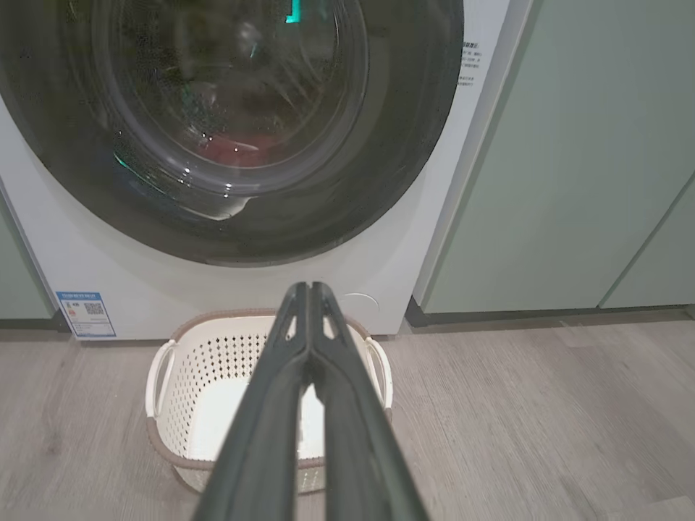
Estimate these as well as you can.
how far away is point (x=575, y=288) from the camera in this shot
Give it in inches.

29.3 inches

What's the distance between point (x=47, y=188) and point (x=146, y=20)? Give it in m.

0.245 metres

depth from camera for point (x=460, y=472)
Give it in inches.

21.7 inches

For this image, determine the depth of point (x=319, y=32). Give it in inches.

15.1 inches

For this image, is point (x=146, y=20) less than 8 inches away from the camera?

no

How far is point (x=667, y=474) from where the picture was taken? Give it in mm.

601 millimetres

